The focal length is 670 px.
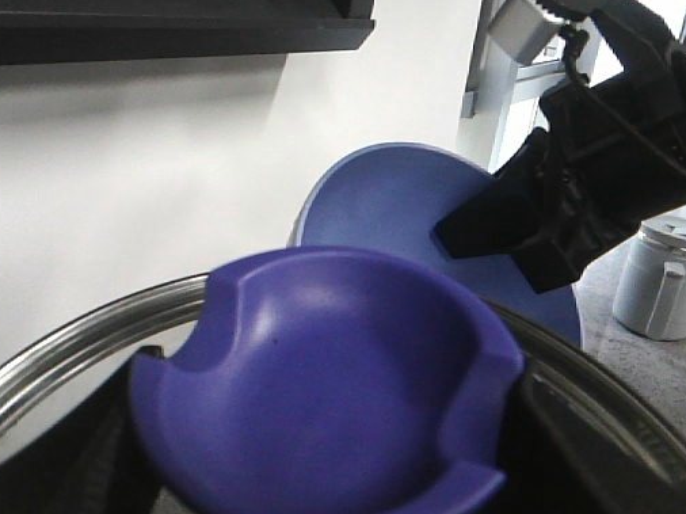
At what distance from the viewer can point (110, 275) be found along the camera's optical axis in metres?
0.436

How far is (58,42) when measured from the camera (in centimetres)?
28.2

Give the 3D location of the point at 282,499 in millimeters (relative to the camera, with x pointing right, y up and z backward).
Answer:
(-8, -32, -93)

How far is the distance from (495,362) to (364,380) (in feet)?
0.069

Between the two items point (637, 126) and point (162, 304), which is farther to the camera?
point (637, 126)

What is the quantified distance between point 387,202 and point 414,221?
1.9cm

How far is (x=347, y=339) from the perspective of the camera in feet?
0.376

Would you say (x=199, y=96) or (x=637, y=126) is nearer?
(x=637, y=126)

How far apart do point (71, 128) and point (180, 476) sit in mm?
333

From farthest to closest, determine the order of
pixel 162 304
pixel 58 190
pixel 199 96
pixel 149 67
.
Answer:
pixel 199 96 > pixel 149 67 > pixel 58 190 > pixel 162 304

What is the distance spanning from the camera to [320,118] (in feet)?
1.924

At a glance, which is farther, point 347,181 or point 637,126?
point 347,181

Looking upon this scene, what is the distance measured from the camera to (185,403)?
0.319 feet

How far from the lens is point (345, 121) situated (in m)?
0.622

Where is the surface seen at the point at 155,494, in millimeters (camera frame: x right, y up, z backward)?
(-28, -35, -101)

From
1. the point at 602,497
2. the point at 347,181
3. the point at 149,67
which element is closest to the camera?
the point at 602,497

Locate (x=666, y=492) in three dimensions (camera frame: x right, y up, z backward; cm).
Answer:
(3.5, -2.6, -7.7)

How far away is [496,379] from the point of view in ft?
0.340

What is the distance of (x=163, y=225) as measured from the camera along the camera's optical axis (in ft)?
1.515

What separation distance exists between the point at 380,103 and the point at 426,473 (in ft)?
1.970

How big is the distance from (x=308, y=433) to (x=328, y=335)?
18mm

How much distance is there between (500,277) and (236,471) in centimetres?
26.9

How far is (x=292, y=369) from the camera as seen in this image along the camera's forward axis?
0.359 feet
